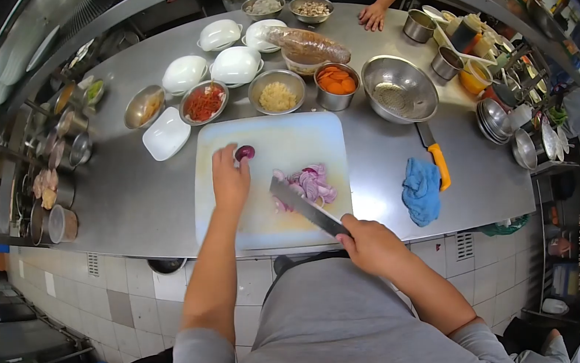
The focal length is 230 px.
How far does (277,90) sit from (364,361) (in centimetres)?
66.2

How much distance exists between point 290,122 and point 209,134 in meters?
0.23

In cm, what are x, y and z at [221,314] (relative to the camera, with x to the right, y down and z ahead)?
(-11.5, 21.9, 31.9)

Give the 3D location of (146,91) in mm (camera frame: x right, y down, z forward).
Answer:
(-471, -306, 599)

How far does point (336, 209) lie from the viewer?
522 mm

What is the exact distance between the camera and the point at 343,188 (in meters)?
0.54

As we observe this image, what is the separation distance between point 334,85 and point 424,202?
391 mm

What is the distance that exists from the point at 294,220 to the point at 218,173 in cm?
20.3

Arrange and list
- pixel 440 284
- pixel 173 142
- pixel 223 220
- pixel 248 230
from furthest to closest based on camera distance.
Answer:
pixel 173 142
pixel 248 230
pixel 223 220
pixel 440 284

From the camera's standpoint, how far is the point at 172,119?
61.5 centimetres

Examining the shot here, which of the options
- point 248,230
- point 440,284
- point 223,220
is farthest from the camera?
point 248,230

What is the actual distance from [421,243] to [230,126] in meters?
1.42

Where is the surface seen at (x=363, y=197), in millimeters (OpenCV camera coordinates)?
(205, 43, 612)

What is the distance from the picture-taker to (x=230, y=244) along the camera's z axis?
0.40 meters

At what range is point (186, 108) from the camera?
61.8 centimetres

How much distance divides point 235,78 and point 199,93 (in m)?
0.12

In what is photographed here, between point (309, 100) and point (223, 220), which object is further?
point (309, 100)

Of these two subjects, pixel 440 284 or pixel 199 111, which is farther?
pixel 199 111

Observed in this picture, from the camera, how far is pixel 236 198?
0.44 metres

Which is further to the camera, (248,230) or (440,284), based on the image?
(248,230)

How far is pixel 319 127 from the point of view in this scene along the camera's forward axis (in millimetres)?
576

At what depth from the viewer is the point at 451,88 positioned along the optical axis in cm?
69.4

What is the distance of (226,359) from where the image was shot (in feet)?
0.78
